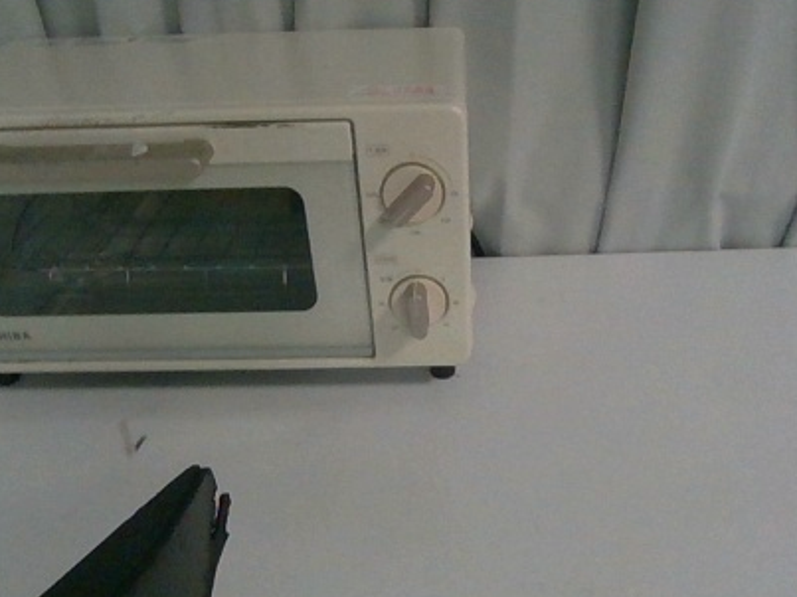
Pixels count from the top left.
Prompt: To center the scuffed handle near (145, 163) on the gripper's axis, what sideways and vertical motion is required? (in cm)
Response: Left: 16.2cm, down: 7.6cm.

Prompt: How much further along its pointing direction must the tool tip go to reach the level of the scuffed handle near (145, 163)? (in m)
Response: 0.314m.

